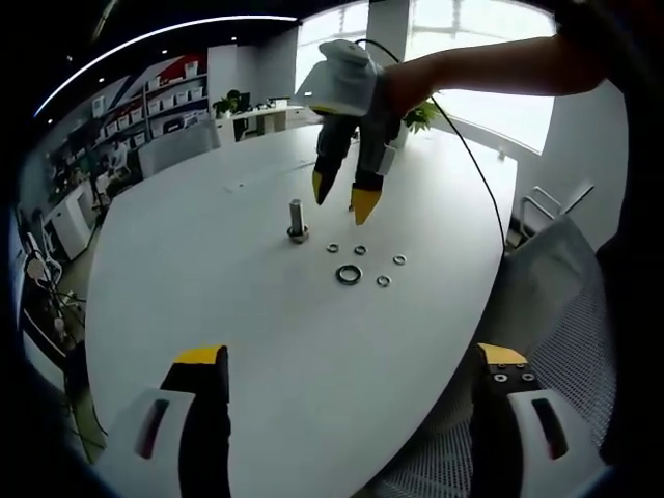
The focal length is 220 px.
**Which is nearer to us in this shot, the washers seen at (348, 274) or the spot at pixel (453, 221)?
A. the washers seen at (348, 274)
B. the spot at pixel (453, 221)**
A. the washers seen at (348, 274)

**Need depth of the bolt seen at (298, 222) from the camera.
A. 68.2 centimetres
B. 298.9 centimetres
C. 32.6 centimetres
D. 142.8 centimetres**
C. 32.6 centimetres

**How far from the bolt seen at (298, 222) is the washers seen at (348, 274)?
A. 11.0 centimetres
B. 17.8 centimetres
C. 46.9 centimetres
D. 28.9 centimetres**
A. 11.0 centimetres

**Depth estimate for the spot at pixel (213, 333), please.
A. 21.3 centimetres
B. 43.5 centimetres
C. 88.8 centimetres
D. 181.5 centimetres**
A. 21.3 centimetres

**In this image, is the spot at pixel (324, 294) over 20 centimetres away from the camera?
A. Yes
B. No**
A. Yes

